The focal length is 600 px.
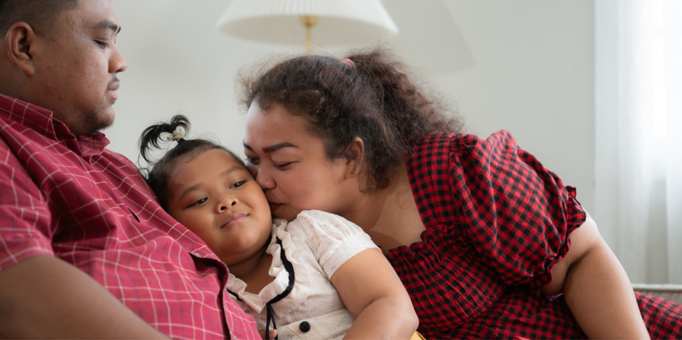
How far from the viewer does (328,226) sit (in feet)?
3.66

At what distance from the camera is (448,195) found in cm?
121

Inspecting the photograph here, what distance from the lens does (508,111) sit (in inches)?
96.8

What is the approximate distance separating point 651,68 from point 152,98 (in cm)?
180

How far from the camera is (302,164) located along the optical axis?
121 cm

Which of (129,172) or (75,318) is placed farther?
(129,172)

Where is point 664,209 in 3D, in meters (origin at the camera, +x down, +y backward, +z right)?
(0.14, -2.17, 1.17)

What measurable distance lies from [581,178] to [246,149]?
5.21 feet

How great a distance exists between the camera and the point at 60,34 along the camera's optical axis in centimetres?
91

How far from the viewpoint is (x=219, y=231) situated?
108 centimetres

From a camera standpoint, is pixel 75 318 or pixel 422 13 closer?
pixel 75 318

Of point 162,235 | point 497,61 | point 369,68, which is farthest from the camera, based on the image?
point 497,61

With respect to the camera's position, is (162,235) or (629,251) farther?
(629,251)

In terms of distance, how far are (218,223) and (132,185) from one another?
0.55ft

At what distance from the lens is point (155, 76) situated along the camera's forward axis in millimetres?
2277

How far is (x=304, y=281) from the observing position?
1034 millimetres

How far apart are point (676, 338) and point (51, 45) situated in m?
1.28

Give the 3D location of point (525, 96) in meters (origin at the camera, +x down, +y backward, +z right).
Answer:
(-0.30, -2.43, 0.74)

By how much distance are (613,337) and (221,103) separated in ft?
6.04

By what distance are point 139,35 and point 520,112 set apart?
1507mm

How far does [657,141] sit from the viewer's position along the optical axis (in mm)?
2141

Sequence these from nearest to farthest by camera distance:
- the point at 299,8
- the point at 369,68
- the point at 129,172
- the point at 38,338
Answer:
the point at 38,338, the point at 129,172, the point at 369,68, the point at 299,8

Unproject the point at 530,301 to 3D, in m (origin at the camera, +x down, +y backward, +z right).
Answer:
(0.27, -1.24, 0.39)
